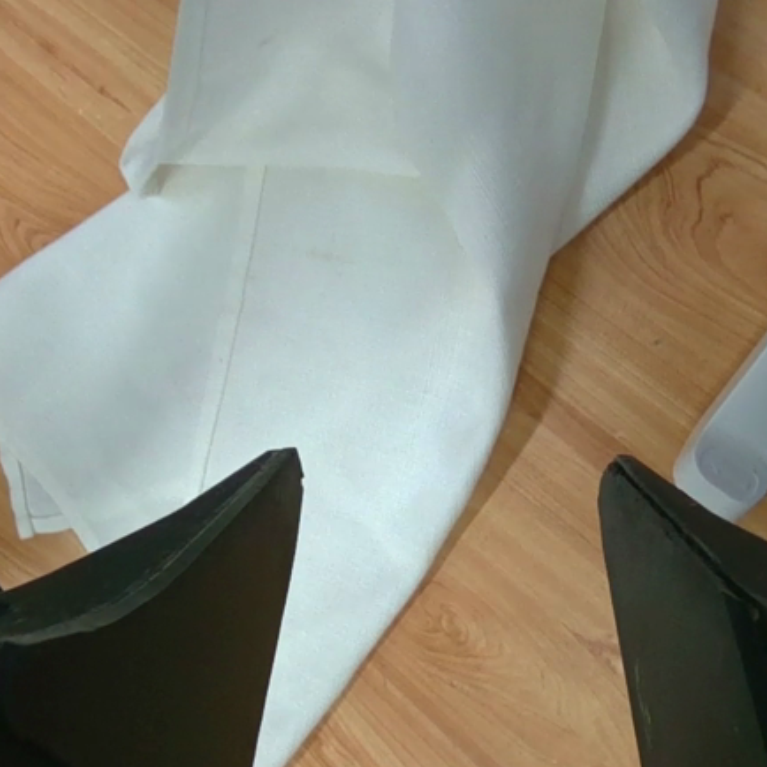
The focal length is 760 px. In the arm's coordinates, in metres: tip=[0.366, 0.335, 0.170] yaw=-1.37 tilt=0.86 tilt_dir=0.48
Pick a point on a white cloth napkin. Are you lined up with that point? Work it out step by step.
White cloth napkin: at (417, 108)
Going straight down, the gripper lands at: (572, 397)
Gap right in the image ≈ -0.042 m
Gap up in the image ≈ 0.099 m
Image right, in the arm's axes = (cos(yaw), sin(yaw)) = (cos(-1.37), sin(-1.37)) = (0.199, -0.980)
Image up, in the arm's axes = (-sin(yaw), cos(yaw)) = (0.980, 0.199)
Move = gap right · image right + gap up · image up = -0.042 · (0.199, -0.980) + 0.099 · (0.980, 0.199) = (0.089, 0.061) m
Target = tip + move = (0.366, 0.335) + (0.089, 0.061) = (0.455, 0.396) m
Length of the move = √(0.089² + 0.061²) = 0.108 m
Lined up (within 0.02 m)? 0.108 ≥ 0.02, so no
